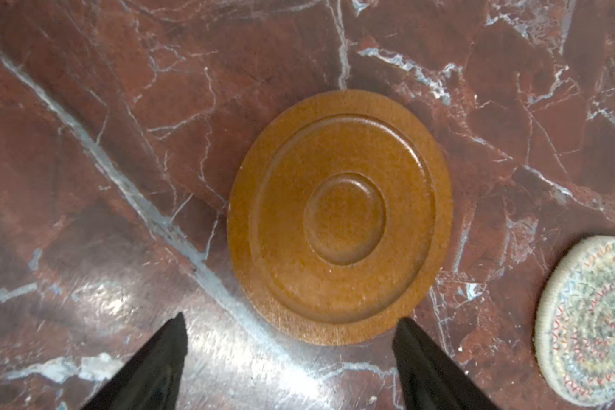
Do you know how wide the wooden coaster seen at [340, 202] is?
A) 6.0 cm
B) 10.9 cm
B
